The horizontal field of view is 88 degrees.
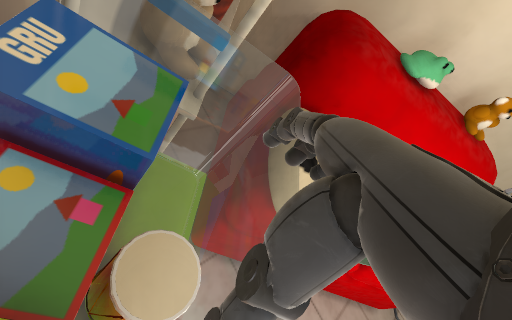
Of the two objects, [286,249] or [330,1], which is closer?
[286,249]

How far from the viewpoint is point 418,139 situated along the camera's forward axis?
1.161 m

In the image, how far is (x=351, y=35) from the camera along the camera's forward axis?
101.1 centimetres

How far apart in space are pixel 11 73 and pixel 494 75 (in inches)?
79.93

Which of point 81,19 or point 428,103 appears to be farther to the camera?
point 428,103

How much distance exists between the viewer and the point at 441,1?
1.245m

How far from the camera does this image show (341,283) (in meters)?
1.363

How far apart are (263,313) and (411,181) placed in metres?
0.072

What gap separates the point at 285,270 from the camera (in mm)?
90

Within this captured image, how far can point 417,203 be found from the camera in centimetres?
6.3

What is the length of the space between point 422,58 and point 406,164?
1.240 meters

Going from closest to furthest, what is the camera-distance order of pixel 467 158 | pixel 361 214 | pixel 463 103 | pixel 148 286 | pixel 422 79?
pixel 361 214 → pixel 148 286 → pixel 422 79 → pixel 467 158 → pixel 463 103

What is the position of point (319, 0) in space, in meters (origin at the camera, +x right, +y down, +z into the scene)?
(0.308, -0.774, 1.299)

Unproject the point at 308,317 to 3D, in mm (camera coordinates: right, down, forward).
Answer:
(275, 825, 1402)

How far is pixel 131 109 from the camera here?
33.3 cm

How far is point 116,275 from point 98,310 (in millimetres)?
115

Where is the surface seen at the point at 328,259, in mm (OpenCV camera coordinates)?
(23, 31, 84)

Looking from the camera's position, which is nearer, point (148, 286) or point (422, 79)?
point (148, 286)

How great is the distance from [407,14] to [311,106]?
29.27 inches

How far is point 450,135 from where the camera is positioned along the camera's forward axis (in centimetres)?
121.1

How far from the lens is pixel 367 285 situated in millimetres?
1370

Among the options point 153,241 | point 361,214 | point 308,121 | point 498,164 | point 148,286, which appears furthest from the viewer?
point 498,164

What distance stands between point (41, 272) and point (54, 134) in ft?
0.476
